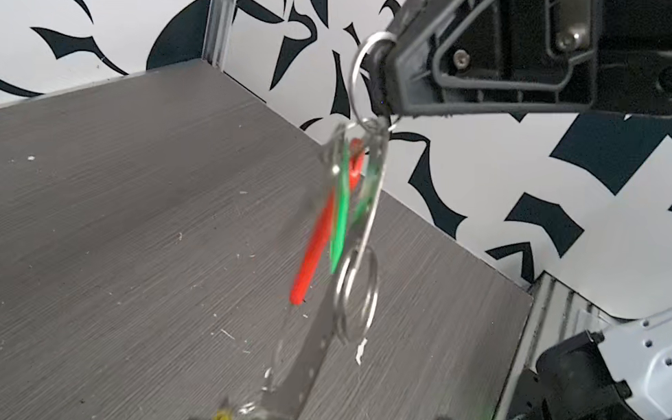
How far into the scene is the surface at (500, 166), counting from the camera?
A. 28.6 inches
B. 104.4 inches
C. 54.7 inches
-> A. 28.6 inches
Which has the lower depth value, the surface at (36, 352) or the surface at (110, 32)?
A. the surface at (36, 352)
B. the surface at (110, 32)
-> A. the surface at (36, 352)
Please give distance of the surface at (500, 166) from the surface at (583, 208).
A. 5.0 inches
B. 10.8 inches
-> A. 5.0 inches
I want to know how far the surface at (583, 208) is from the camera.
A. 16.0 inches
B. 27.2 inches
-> B. 27.2 inches
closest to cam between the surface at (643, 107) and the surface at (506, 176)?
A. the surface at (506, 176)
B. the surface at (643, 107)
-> B. the surface at (643, 107)
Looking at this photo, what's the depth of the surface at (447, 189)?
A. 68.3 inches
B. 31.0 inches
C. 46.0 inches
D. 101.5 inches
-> B. 31.0 inches
